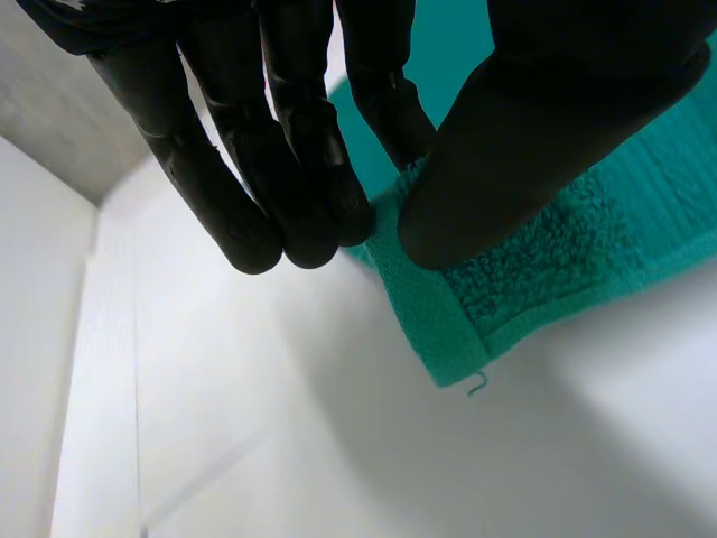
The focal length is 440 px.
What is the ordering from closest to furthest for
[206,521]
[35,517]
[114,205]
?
1. [206,521]
2. [35,517]
3. [114,205]

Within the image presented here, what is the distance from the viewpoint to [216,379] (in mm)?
267

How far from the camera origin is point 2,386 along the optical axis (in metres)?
0.325

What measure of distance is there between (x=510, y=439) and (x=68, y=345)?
0.405 m

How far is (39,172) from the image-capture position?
1.873ft

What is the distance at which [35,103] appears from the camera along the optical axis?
55.3 centimetres

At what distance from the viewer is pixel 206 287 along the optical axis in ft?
1.114

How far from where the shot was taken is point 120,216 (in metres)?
0.553

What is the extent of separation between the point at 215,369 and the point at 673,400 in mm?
233

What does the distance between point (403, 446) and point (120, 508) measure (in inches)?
6.99

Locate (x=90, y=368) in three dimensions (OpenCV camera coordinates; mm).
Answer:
(-224, 79, 362)

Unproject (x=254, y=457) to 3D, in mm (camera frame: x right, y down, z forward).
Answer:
(-52, 91, 216)

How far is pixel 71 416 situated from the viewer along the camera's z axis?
33.3 cm

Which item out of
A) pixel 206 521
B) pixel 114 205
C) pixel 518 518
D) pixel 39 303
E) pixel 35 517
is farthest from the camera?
pixel 114 205

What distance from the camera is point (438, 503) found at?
0.520 ft

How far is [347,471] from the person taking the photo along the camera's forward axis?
18.5 centimetres

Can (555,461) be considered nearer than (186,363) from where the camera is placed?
Yes

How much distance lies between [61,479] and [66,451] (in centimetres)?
2.2

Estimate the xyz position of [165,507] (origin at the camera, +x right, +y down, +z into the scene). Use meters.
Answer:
(-0.101, 0.122, 0.227)

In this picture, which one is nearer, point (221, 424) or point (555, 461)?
point (555, 461)

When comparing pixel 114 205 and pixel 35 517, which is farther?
pixel 114 205

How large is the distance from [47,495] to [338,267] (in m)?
0.249

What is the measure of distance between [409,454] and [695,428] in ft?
0.316
